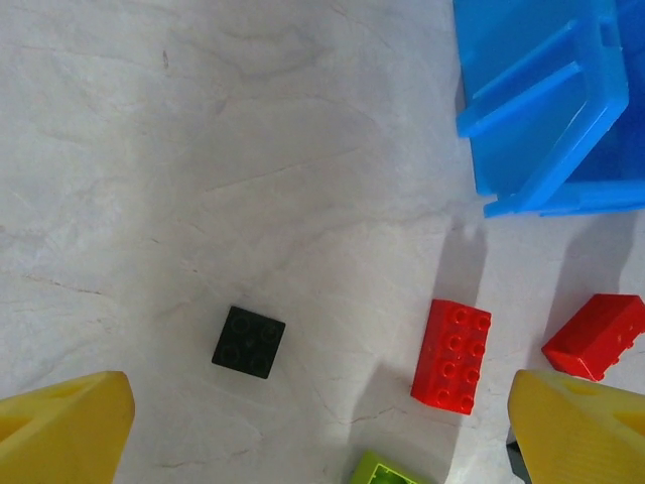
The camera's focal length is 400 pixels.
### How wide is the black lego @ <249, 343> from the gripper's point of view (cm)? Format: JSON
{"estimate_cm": 3.1}

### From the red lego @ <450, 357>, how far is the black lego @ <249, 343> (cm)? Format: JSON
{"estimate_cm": 11.9}

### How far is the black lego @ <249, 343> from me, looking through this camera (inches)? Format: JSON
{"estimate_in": 8.3}

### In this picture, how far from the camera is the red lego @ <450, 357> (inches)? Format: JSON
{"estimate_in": 9.2}

